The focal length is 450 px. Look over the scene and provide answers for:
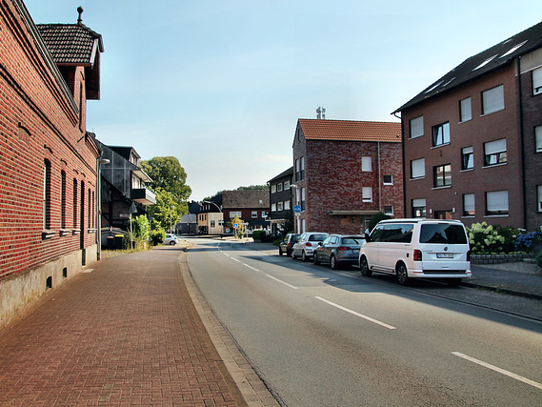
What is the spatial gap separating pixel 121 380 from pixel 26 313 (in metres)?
4.62

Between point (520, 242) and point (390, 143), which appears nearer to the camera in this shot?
point (520, 242)

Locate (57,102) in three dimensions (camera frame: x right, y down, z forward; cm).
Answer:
(-597, -282, 1238)

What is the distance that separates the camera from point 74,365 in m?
5.29

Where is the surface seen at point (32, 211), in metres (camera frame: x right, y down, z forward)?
(-5.21, 0.17, 9.66)

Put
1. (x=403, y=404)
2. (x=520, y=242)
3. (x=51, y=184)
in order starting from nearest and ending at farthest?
(x=403, y=404) → (x=51, y=184) → (x=520, y=242)

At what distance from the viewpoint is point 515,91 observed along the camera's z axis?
21890mm

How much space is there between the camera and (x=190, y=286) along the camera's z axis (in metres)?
13.5

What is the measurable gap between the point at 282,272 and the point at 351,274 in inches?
110

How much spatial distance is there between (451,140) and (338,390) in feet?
81.0

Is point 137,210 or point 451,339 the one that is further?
point 137,210

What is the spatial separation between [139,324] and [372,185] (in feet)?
127

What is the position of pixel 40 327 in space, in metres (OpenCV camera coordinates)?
(-3.76, 2.02, 7.22)

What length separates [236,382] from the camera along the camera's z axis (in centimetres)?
491

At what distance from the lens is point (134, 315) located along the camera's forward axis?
27.4 ft

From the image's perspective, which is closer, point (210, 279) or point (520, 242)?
point (210, 279)

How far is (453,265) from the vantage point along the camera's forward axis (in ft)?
41.8

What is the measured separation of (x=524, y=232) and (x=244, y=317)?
16552 millimetres

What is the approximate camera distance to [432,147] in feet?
93.5

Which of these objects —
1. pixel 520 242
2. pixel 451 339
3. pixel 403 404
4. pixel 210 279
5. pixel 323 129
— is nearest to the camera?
pixel 403 404

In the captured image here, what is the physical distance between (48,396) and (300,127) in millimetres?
41535

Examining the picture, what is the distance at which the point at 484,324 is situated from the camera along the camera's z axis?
26.1 ft

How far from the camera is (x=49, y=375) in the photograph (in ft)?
16.2
